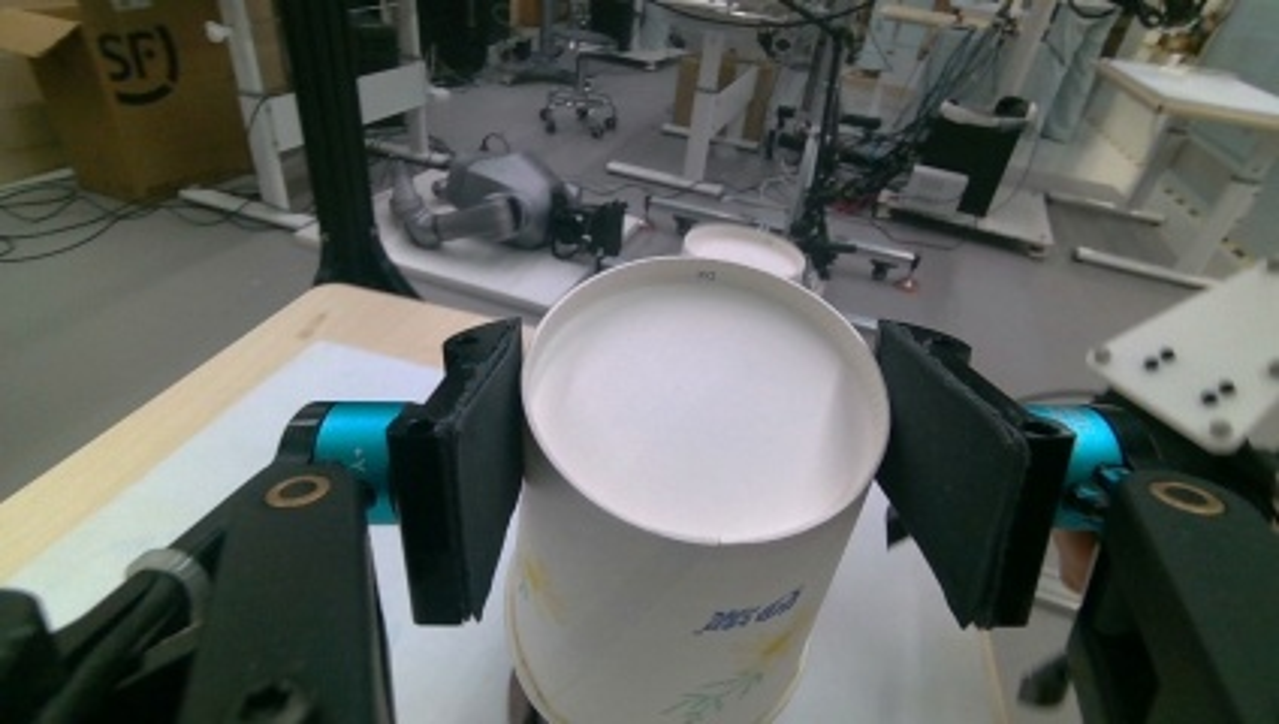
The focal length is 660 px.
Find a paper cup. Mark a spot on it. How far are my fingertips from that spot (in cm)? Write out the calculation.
Where the fingertips would meet: at (695, 405), depth ≈ 11.4 cm
Paper cup: at (707, 399), depth ≈ 8.9 cm
Forward = object depth - fingertip depth = 8.9 - 11.4 = -2.5 cm
Right of the fingertips ≈ 0.0 cm
Down from the fingertips ≈ -0.2 cm
Straight-line distance = √(forward² + right² + down²) = √((-2.5)² + 0.0² + (-0.2)²) = 2.5 cm
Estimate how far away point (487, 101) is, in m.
3.37
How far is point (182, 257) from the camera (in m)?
1.80
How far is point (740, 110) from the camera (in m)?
3.12
